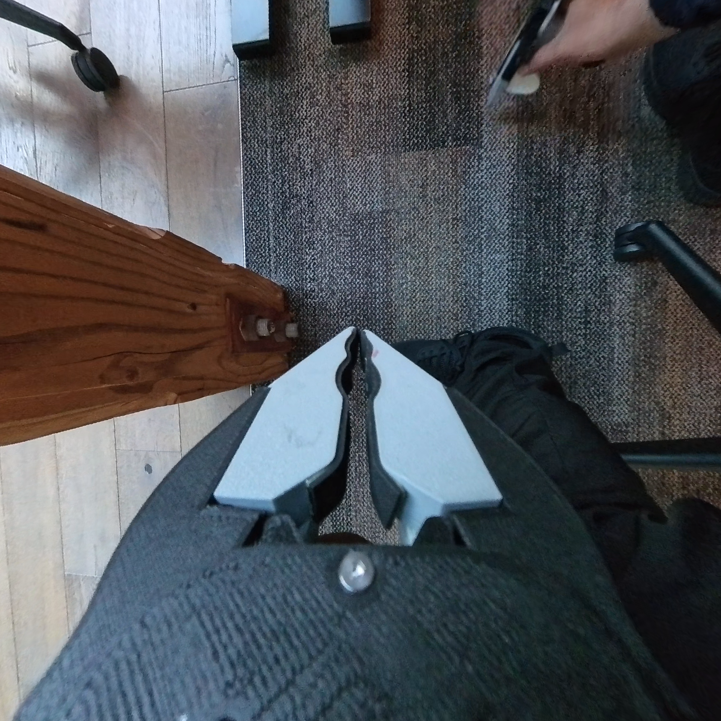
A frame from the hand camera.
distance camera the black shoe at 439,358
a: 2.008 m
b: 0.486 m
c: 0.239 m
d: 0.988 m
b

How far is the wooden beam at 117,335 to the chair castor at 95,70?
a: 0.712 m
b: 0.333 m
a

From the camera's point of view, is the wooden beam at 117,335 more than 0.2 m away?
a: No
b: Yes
b

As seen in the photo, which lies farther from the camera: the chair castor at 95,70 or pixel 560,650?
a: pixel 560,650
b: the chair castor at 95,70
b

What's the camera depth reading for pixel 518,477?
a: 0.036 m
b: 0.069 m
b

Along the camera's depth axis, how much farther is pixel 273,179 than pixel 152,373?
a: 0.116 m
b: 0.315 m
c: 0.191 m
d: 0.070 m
b

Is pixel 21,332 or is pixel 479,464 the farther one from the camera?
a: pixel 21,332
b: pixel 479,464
a

